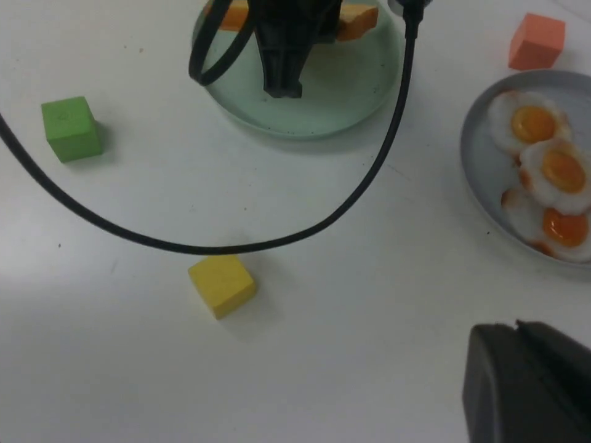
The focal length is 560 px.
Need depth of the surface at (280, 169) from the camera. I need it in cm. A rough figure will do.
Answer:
47 cm.
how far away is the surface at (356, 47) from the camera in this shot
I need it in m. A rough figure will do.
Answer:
0.52 m.
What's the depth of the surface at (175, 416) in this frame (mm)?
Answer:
388 mm.
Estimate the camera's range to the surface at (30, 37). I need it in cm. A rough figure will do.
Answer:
51 cm.
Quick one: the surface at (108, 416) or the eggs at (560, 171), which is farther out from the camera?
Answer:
The eggs at (560, 171).
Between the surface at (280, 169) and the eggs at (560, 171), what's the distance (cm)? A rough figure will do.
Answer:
23 cm.
